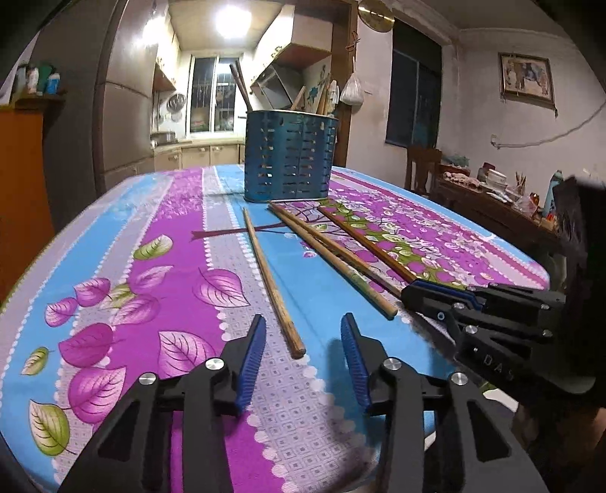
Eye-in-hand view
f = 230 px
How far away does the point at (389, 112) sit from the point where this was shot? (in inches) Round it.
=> It's about 62 inches away.
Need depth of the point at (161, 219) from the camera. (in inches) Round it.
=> It's 11 inches away.
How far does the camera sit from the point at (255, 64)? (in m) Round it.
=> About 2.27 meters.
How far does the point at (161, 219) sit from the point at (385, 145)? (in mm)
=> Best guess: 1855 millimeters.
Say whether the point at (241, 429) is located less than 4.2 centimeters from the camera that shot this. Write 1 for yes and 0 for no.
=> 0
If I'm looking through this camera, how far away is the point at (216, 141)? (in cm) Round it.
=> The point at (216, 141) sits about 267 centimeters away.
